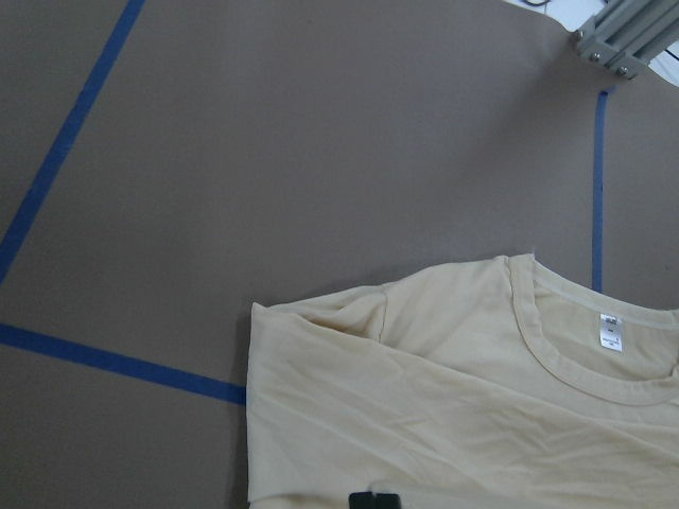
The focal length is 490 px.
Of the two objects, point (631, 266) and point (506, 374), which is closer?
point (506, 374)

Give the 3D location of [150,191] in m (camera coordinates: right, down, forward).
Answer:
(-0.120, -0.042, 0.311)

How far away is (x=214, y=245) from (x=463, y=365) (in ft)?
0.601

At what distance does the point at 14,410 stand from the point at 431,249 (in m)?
0.271

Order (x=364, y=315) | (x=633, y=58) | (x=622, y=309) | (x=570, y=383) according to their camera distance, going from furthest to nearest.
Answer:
(x=633, y=58)
(x=622, y=309)
(x=570, y=383)
(x=364, y=315)

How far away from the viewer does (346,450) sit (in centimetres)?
29.7

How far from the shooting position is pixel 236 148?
338 millimetres

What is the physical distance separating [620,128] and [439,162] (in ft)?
0.670

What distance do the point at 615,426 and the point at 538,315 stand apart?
95 millimetres

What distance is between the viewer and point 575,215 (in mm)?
411

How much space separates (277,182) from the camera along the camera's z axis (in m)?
0.339

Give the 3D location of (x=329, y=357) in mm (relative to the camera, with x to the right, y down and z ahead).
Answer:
(-7, 63, 307)

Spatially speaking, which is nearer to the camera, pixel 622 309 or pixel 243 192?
pixel 243 192

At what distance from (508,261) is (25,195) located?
0.325 m

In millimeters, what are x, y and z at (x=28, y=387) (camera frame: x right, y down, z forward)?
(-164, 69, 258)

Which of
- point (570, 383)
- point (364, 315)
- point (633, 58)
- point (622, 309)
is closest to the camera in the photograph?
point (364, 315)

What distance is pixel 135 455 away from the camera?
0.263m

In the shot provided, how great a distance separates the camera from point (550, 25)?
47.4cm

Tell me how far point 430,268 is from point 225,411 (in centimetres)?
16.7

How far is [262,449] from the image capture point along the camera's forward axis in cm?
28.2

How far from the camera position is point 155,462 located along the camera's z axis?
26.5 cm

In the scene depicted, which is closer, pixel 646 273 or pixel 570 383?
pixel 570 383

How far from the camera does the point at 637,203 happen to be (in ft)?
1.434
